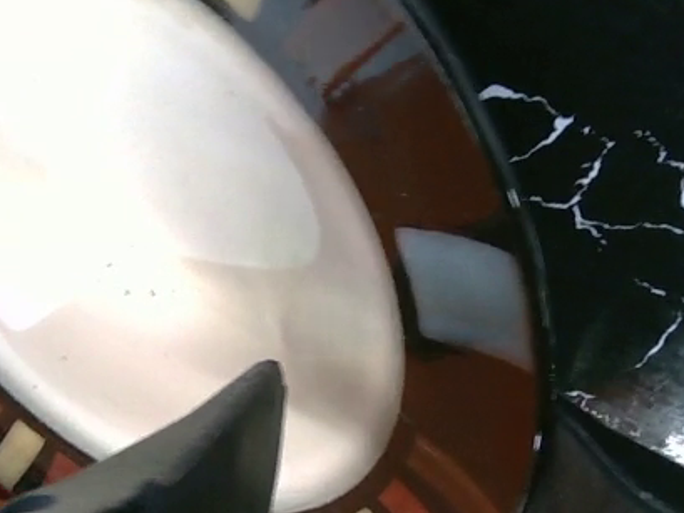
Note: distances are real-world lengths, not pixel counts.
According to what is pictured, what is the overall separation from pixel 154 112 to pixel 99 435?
11.1cm

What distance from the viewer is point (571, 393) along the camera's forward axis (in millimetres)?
141

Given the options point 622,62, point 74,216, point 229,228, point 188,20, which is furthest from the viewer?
point 74,216

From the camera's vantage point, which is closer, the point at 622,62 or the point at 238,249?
the point at 622,62

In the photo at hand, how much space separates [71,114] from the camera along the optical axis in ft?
0.519

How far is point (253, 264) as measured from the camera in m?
0.153

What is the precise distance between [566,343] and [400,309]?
37mm

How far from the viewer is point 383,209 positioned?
0.407 ft

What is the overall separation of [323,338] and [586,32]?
83mm

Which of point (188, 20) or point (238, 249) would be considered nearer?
point (188, 20)

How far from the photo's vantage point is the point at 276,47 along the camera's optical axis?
11.8cm

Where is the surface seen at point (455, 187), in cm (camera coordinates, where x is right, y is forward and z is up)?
(2.0, 11.4, 1.2)

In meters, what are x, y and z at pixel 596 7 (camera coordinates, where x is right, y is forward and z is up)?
(0.041, 0.104, 0.040)

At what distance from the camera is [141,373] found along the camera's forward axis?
192 mm

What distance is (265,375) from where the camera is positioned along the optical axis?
0.149 meters

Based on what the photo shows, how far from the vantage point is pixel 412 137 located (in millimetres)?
114

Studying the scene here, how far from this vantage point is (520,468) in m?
0.133

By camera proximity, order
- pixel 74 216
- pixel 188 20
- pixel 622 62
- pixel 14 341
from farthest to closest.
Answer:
1. pixel 14 341
2. pixel 74 216
3. pixel 188 20
4. pixel 622 62

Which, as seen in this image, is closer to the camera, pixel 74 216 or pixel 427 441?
pixel 427 441

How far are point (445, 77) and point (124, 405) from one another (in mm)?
144

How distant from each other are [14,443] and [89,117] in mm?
125

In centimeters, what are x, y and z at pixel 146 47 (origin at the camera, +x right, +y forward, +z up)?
(-3.9, 13.8, 4.1)
